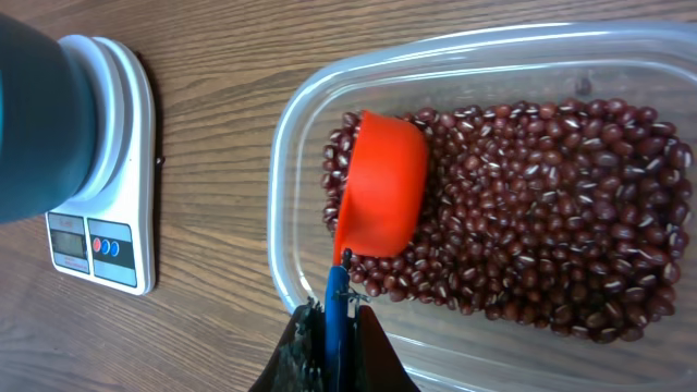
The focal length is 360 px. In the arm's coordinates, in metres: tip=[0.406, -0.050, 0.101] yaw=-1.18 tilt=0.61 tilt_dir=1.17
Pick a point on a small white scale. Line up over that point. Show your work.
Small white scale: at (100, 223)
Spot straight below the gripper: (420, 269)
Offset right in the image ≈ -0.289 m
Offset up in the image ≈ 0.007 m
Image right, in the arm's axes = (cos(yaw), sin(yaw)) = (cos(-1.18), sin(-1.18)) = (0.381, -0.925)
Image up, in the arm's axes = (-sin(yaw), cos(yaw)) = (0.925, 0.381)
Move = offset right × image right + offset up × image up = -0.289 × (0.381, -0.925) + 0.007 × (0.925, 0.381) = (-0.104, 0.270) m
Target = tip + move = (0.406, -0.050) + (-0.104, 0.270) = (0.302, 0.220) m
Distance to move = √((-0.104)² + 0.270²) = 0.289 m
Lined up before the move (within 0.02 m)? 0.289 ≥ 0.02, so no
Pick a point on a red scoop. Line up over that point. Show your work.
Red scoop: at (383, 194)
Spot straight below the gripper: (420, 269)
Offset right in the image ≈ -0.007 m
Offset up in the image ≈ 0.035 m
Image right, in the arm's axes = (cos(yaw), sin(yaw)) = (cos(-1.18), sin(-1.18)) = (0.381, -0.925)
Image up, in the arm's axes = (-sin(yaw), cos(yaw)) = (0.925, 0.381)
Move = offset right × image right + offset up × image up = -0.007 × (0.381, -0.925) + 0.035 × (0.925, 0.381) = (0.030, 0.020) m
Target = tip + move = (0.406, -0.050) + (0.030, 0.020) = (0.436, -0.030) m
Distance to move = √(0.030² + 0.020²) = 0.036 m
Lined up before the move (within 0.02 m)? 0.036 ≥ 0.02, so no
